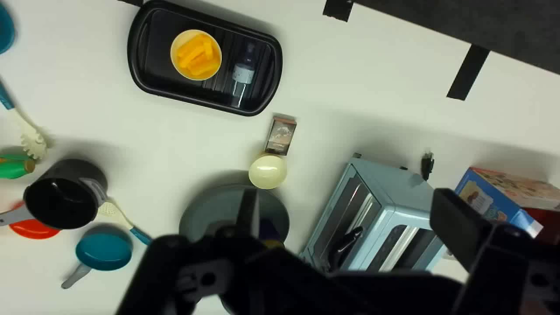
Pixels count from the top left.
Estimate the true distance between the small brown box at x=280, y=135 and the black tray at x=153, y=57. 27.4 cm
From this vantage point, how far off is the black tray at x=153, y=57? 55.1 cm
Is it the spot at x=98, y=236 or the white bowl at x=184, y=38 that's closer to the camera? The white bowl at x=184, y=38
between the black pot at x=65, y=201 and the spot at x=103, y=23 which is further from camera The black pot at x=65, y=201
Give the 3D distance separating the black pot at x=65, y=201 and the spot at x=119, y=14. 38.0 cm
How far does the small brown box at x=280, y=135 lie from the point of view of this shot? 65.7 cm
